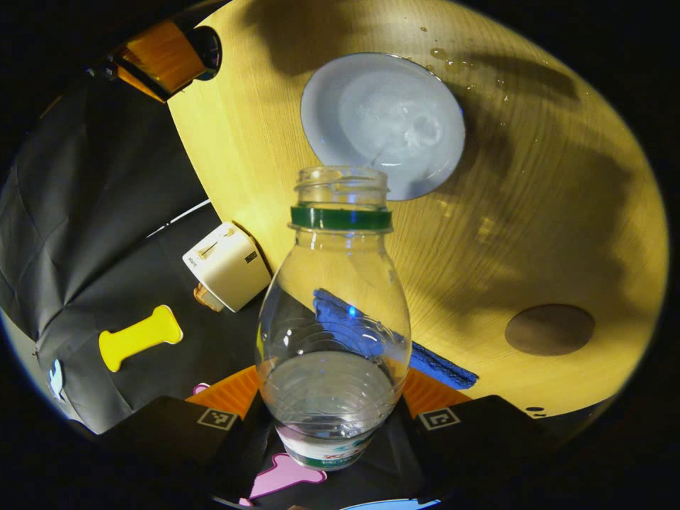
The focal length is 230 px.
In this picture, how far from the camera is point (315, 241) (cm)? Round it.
approximately 8 cm
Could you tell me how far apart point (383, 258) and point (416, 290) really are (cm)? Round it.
approximately 18 cm
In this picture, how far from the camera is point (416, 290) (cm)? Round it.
approximately 24 cm
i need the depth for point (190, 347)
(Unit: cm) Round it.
approximately 41 cm
